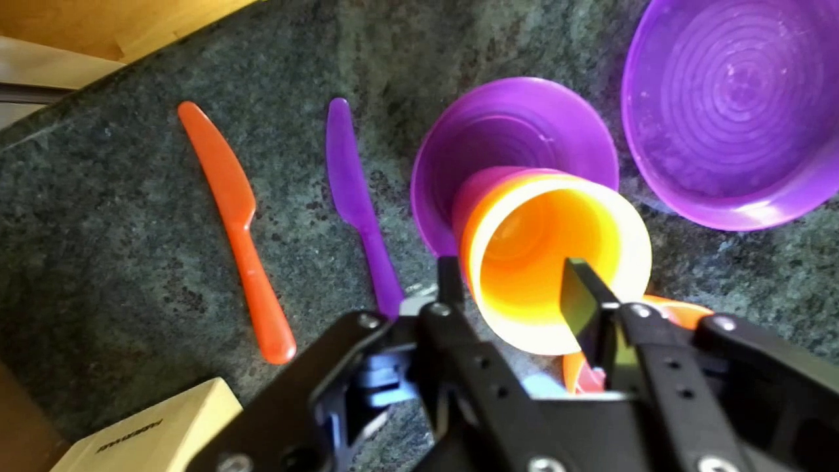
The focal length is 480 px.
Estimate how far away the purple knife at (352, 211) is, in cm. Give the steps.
Actual span ≈ 2.2 cm
Edges: (339, 215), (372, 206)
Span in pixels = √((372 − 339)² + (215 − 206)²) = 34 px
Depth = focal length × actual span / span in pixels = 480 × 2.2 / 34 = 31.1 cm
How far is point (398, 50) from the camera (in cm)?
28.9
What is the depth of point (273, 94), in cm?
28.7
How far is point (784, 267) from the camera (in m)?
0.356
